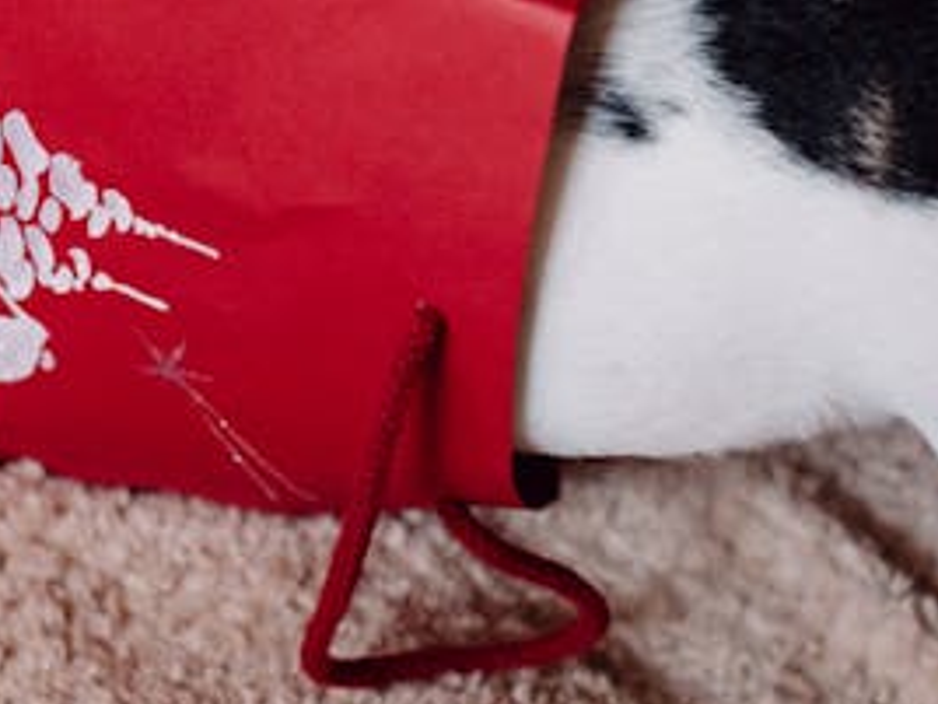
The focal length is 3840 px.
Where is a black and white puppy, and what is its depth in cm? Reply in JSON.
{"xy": [918, 211], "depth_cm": 90.0}
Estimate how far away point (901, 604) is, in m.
1.07
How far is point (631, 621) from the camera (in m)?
1.08
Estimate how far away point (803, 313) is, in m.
0.92
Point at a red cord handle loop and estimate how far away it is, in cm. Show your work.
Pixel: (463, 534)
Endpoints: (393, 359), (474, 670)
Apparent size = √((474 - 393)² + (670 - 359)²) = 321 px
Real size ≈ 8.5 cm
Distance from the camera = focal length · real size / apparent size = 3840 · 8.5 / 321 = 101.7 cm
